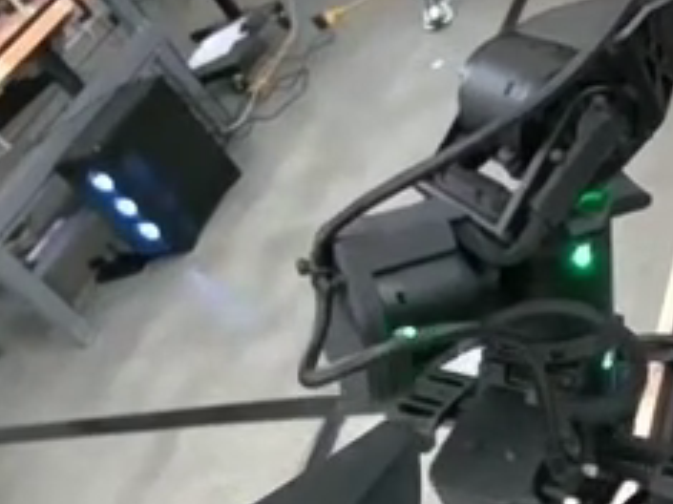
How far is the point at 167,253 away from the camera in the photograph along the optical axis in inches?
150.96

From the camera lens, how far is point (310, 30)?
4.941 meters

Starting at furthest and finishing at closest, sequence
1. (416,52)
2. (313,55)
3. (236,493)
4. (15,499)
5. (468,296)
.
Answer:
(313,55) → (416,52) → (15,499) → (236,493) → (468,296)

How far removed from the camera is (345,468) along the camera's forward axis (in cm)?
9.2

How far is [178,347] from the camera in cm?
324.2

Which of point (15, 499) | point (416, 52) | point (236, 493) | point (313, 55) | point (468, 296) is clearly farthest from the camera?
point (313, 55)

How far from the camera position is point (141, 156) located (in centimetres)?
368.0

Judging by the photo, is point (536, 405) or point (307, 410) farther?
point (307, 410)

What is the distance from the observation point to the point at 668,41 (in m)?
0.408

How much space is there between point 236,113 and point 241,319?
5.804ft

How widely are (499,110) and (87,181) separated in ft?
11.073

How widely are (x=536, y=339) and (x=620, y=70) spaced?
12.6 centimetres

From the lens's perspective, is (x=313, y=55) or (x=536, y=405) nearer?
(x=536, y=405)

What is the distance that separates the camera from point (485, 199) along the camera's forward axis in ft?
1.270

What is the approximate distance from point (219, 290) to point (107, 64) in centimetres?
109.1

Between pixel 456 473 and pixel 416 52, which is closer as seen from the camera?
pixel 456 473

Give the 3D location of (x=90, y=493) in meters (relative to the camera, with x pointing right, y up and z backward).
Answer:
(-0.710, -0.722, -2.920)

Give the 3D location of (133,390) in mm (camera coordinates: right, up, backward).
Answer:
(-639, -456, -3197)

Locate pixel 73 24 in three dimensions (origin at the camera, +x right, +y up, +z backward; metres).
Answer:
(-0.977, 0.869, -3.899)

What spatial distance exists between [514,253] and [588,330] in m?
0.054

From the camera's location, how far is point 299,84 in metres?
4.554

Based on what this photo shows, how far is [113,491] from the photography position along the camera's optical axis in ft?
9.384

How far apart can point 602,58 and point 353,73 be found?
3.953m
